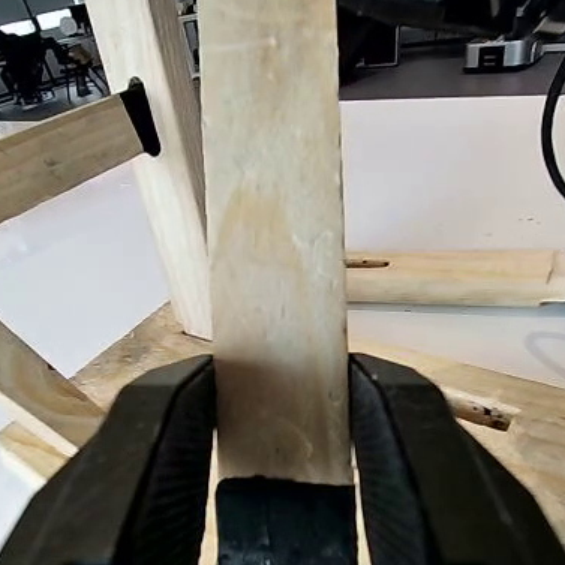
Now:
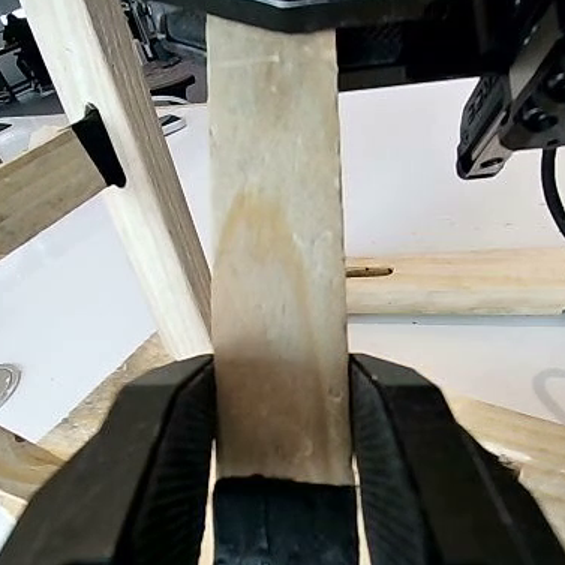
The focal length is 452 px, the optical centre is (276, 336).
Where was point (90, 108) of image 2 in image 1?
[135, 82]
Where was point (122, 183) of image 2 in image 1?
[156, 152]
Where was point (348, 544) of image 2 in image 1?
on the gripper
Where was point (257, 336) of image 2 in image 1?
moved
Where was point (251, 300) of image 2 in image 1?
moved
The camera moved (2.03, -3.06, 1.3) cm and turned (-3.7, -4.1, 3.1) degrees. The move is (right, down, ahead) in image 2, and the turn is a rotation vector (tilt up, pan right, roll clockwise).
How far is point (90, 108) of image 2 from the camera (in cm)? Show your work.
In image 1: (135, 82)
Lens distortion: small
Without the rotation = (135, 82) rotated by (3.7, 4.1, -3.1) degrees = (151, 55)
Disparity in x = 151 - 90 = 61 px
Pixels from centre = 151 - 276 = -125 px
Depth = (focal length · move right - pixels from centre · move ahead) / disparity = (452 · 2.03 - (-125) · 1.3) / 61 = (917.56 - (-162.5)) / 61 = 1080.06 / 61 = 17.7 cm
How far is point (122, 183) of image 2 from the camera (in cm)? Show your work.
In image 1: (156, 152)
Lens distortion: small
Without the rotation = (156, 152) rotated by (3.7, 4.1, -3.1) degrees = (177, 127)
Disparity in y = 127 - 183 = -56 px
Pixels from centre = 127 - 336 = -209 px
Depth = (focal length · move down - pixels from centre · move ahead) / disparity = (452 · (-3.06) - (-209) · 1.3) / (-56) = (-1383.12 - (-271.7)) / (-56) = -1111.42 / (-56) = 19.8 cm
